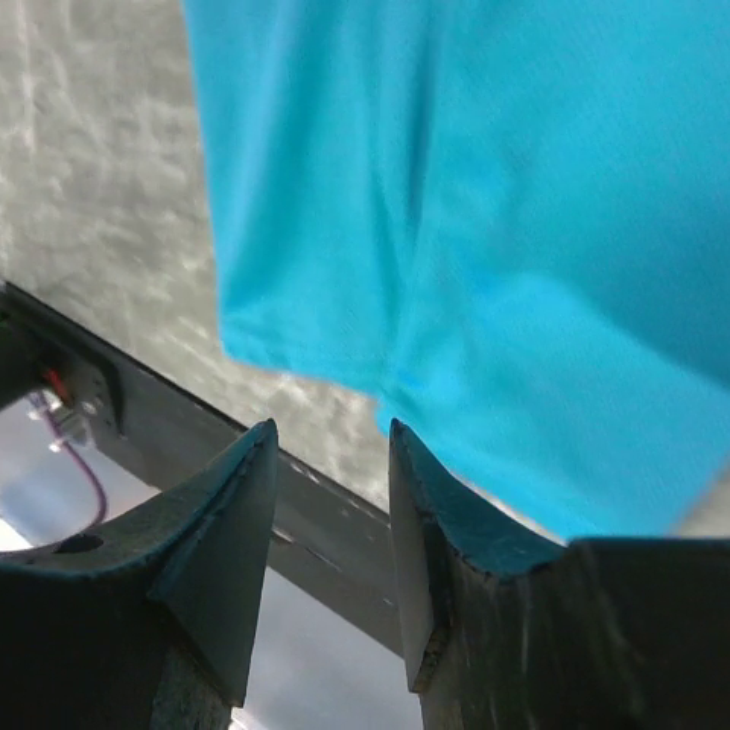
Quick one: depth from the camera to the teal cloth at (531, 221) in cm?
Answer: 17.0 cm
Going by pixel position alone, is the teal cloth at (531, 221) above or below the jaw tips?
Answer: Above
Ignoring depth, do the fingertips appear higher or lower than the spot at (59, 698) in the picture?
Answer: Higher
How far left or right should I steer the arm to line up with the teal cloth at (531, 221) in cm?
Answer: Right by 5.6 cm
